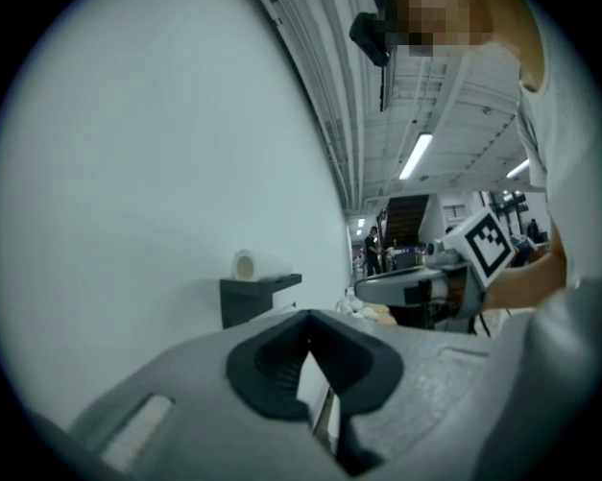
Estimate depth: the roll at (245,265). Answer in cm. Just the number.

23

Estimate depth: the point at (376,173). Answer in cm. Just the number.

250

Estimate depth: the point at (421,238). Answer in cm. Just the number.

367

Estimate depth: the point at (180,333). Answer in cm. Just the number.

15

